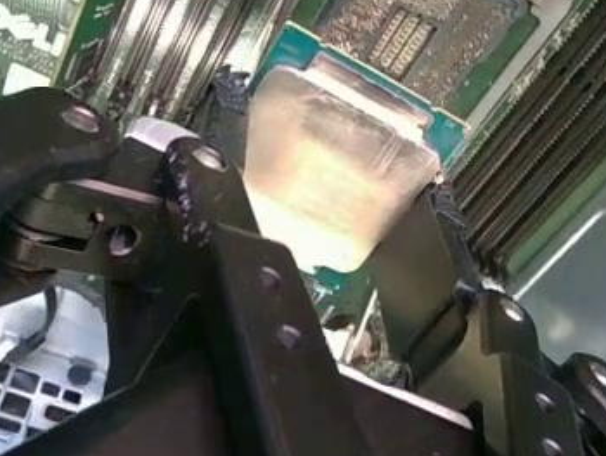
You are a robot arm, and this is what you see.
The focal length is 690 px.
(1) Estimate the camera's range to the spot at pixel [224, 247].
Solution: 8.8 centimeters
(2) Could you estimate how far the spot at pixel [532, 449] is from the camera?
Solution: 8.5 centimeters
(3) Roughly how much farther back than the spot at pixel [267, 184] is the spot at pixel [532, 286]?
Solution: 11.0 centimeters
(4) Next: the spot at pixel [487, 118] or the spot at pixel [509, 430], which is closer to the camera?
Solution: The spot at pixel [509, 430]
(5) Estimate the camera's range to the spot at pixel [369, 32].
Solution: 20.2 centimeters
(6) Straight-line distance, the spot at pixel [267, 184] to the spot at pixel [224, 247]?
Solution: 5.8 centimeters
